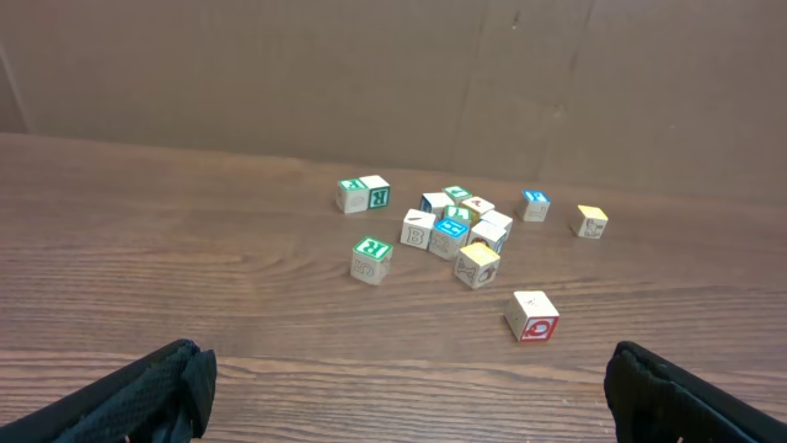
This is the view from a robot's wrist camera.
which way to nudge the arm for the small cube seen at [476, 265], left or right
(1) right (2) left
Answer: (1) right
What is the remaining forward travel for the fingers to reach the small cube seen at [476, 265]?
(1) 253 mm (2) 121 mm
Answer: (1) 253 mm
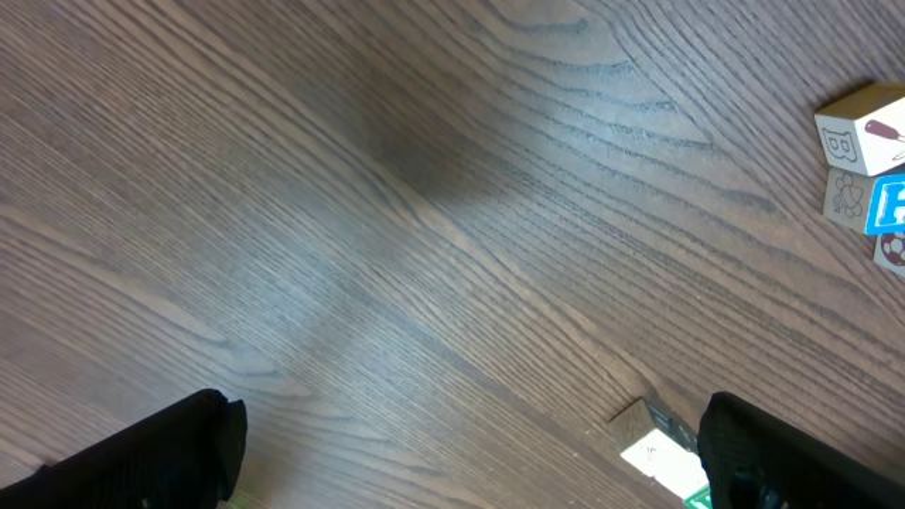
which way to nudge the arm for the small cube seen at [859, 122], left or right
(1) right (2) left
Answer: (1) right
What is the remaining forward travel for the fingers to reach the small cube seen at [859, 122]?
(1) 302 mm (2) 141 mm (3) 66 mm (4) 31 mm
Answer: (2) 141 mm
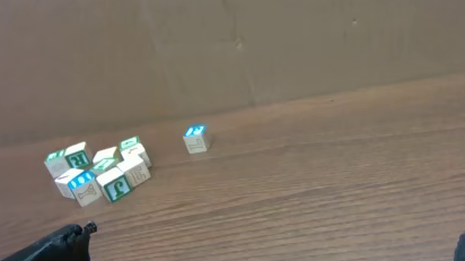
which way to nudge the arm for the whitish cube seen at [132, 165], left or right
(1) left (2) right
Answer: (1) left
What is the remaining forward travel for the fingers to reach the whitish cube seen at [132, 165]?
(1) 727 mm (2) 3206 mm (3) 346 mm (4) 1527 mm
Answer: (3) 346 mm
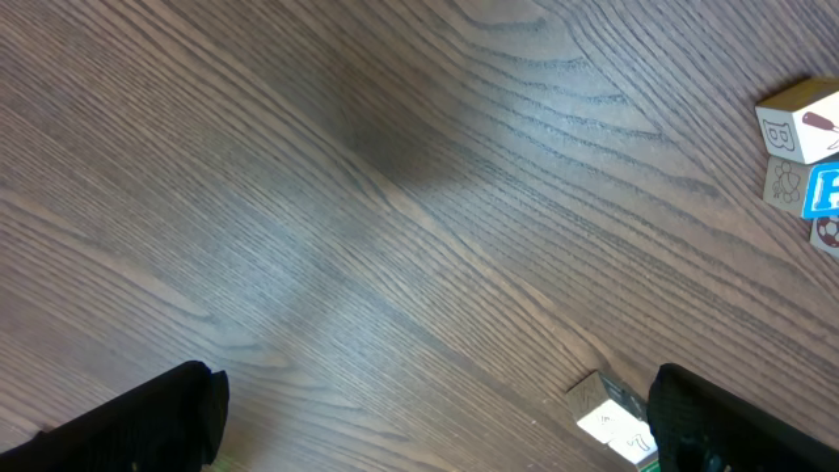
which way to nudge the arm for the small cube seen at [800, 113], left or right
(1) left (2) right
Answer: (2) right
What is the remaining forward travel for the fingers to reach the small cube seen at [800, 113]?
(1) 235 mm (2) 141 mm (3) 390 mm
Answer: (2) 141 mm
